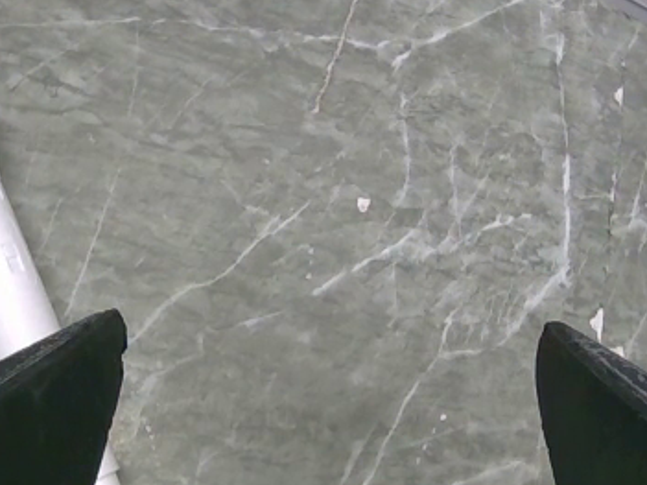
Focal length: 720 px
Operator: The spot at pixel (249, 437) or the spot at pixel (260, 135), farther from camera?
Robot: the spot at pixel (260, 135)
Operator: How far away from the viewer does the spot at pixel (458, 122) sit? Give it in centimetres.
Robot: approx. 49.3 cm
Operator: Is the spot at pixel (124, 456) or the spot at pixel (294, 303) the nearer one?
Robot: the spot at pixel (124, 456)
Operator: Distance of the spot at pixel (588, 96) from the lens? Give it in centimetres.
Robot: approx. 54.4 cm
